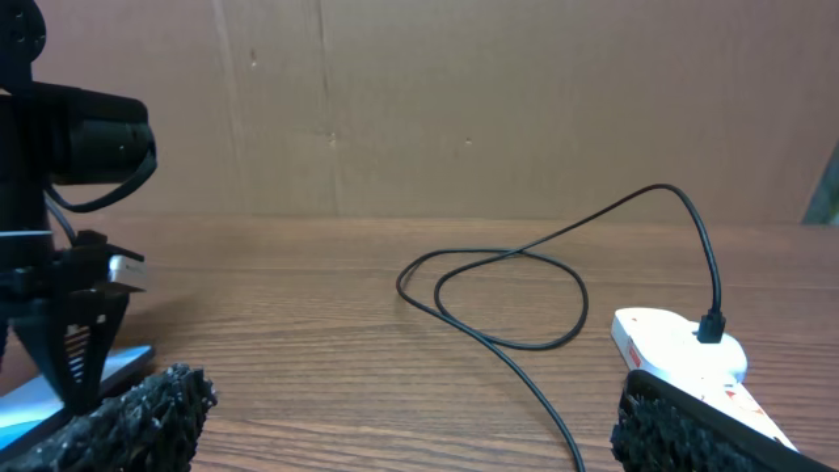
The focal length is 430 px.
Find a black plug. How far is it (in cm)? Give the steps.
Location: (712, 325)
Opposite edges: (706, 343), (715, 311)
Apparent size = √((715 − 706)² + (343 − 311)²) = 33 px
Actual size ≈ 2.4 cm
Depth = focal length × actual size ÷ apparent size = 430 × 2.4 ÷ 33 = 31.3 cm
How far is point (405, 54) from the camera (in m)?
0.53
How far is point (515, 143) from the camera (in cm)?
57.1
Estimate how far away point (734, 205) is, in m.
0.58
